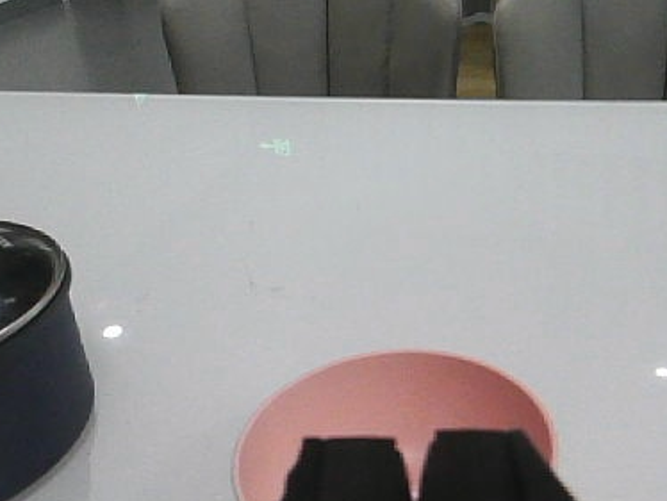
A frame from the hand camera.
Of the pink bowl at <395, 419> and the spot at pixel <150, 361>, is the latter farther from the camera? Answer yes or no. yes
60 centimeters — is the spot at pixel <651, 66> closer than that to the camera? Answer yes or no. no
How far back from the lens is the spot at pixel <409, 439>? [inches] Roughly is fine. 17 inches or so.
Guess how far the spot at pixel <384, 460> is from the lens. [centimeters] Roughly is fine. It's about 11 centimeters away.
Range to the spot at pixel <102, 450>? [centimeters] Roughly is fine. About 48 centimeters.
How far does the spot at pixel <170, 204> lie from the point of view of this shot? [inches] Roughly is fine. It's 30 inches away.
